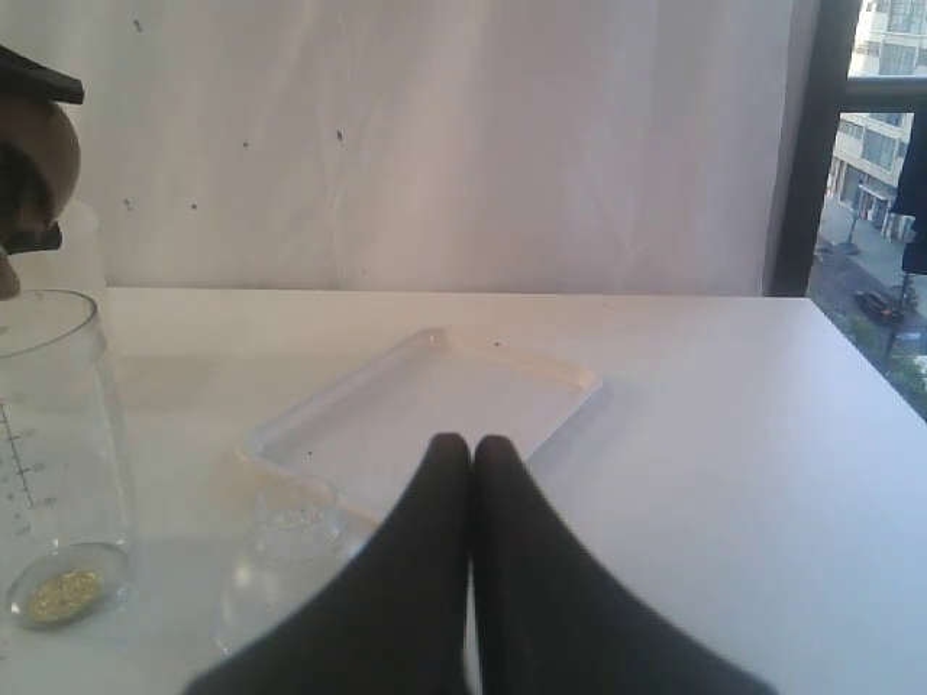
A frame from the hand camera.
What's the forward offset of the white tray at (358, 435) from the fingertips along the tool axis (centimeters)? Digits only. 34.8
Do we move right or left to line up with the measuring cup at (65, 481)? left
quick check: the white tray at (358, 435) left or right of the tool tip left
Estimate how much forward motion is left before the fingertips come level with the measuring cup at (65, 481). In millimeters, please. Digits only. 190
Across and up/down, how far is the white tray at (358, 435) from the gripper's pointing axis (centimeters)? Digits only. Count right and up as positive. (-7.1, -18.3)
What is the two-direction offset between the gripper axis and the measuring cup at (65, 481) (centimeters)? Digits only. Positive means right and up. (-18.4, -11.6)
